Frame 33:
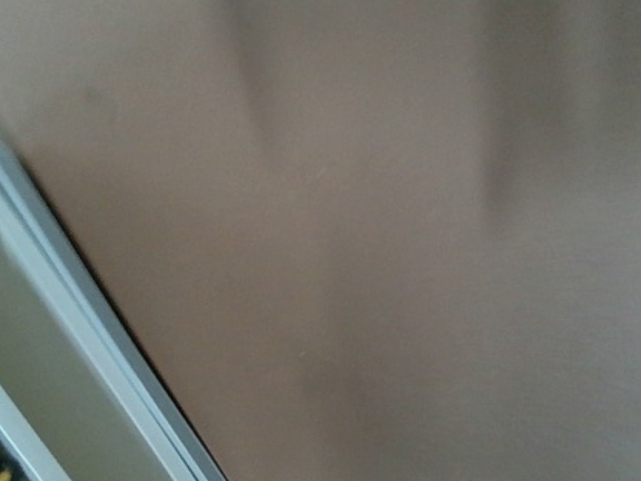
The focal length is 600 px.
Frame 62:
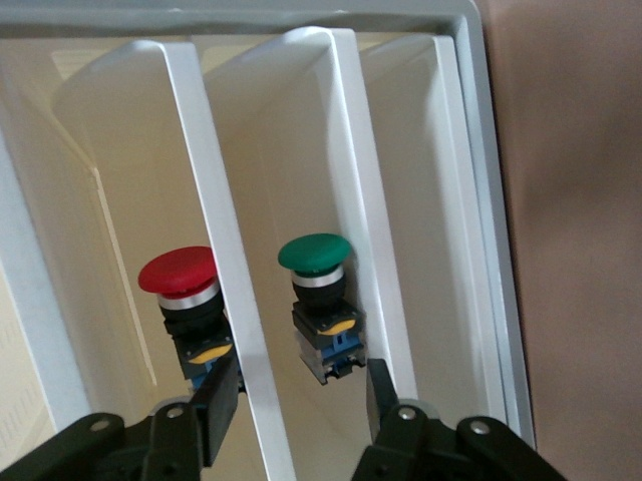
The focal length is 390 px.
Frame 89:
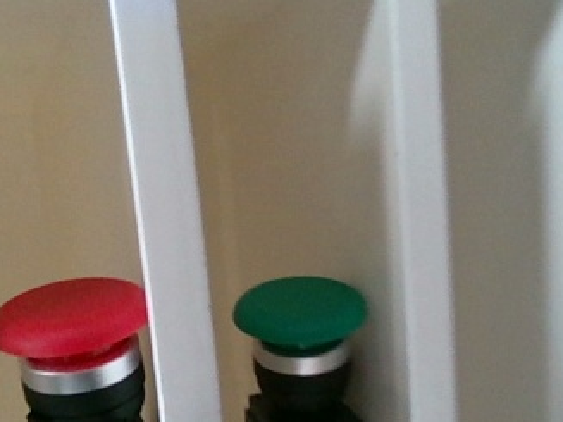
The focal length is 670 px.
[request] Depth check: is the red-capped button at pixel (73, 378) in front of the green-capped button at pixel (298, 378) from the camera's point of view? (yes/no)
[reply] Yes.
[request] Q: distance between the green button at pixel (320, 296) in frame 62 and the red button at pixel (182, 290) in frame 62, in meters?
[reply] 0.07
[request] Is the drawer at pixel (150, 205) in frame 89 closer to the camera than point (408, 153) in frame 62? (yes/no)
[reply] Yes.
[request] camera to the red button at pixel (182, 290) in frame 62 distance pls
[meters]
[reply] 0.17
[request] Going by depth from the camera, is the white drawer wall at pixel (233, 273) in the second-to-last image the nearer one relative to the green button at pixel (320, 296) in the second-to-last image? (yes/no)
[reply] Yes.
